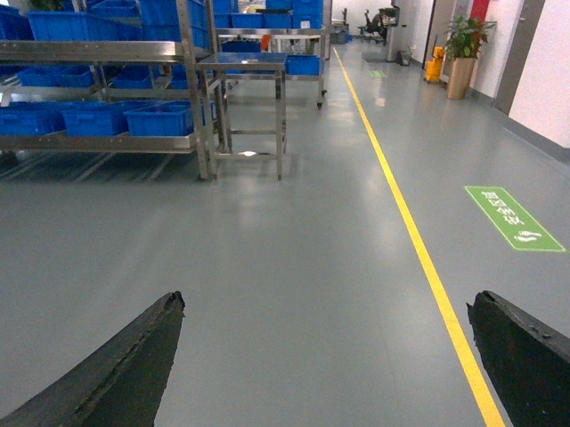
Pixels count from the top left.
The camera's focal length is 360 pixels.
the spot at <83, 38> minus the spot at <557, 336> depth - 1.94 m
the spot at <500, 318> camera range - 0.09 m
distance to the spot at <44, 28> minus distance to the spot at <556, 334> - 1.93 m
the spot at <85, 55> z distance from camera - 2.00 m
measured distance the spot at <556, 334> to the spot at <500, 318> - 0.01 m
